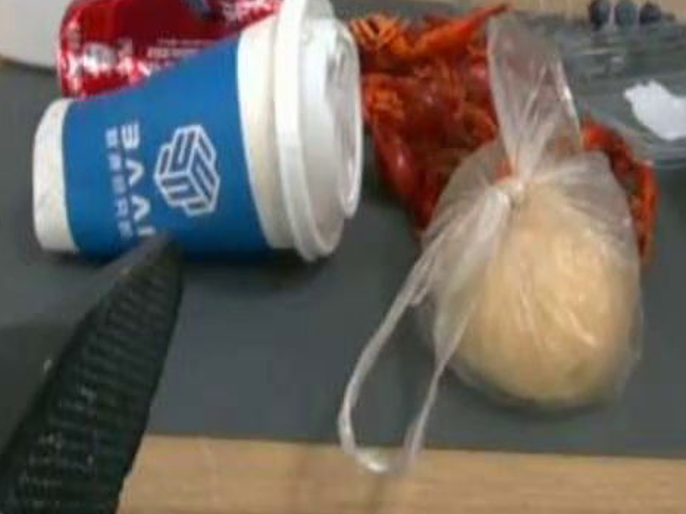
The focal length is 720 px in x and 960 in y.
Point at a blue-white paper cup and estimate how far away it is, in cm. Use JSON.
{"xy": [231, 154], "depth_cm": 27.6}
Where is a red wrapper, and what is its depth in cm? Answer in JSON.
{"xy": [122, 33], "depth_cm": 35.6}
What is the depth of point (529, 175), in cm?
27.2
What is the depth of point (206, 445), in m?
0.241
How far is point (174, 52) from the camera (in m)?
0.364
